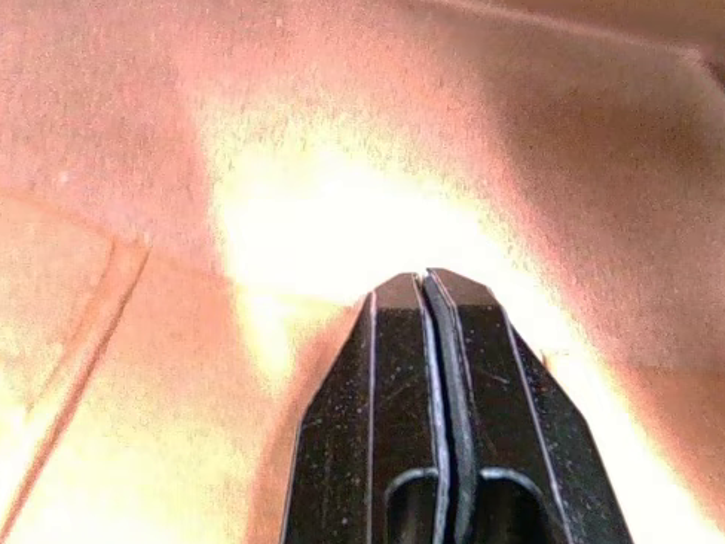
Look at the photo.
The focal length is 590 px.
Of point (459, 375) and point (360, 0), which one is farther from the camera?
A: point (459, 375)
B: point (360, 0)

B

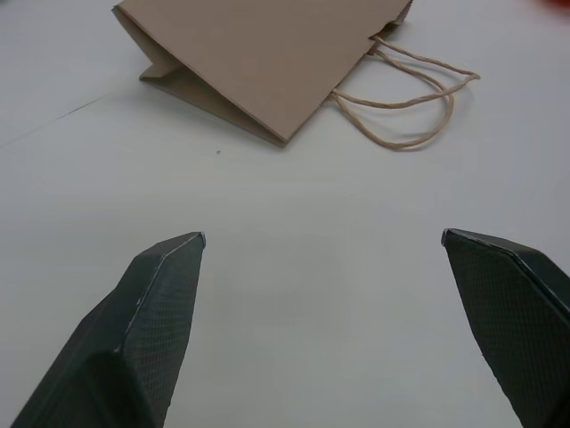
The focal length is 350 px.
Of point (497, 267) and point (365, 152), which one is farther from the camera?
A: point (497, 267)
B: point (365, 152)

B

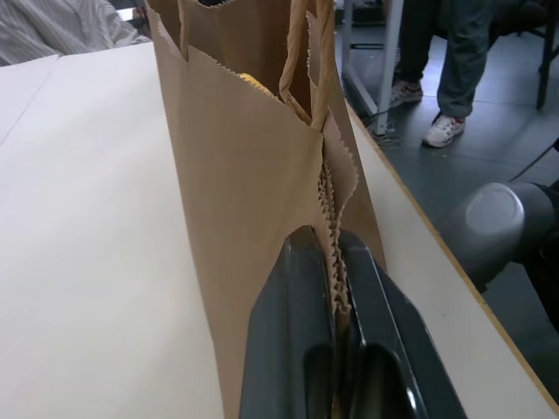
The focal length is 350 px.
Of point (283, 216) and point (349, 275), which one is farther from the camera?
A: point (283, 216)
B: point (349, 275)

A

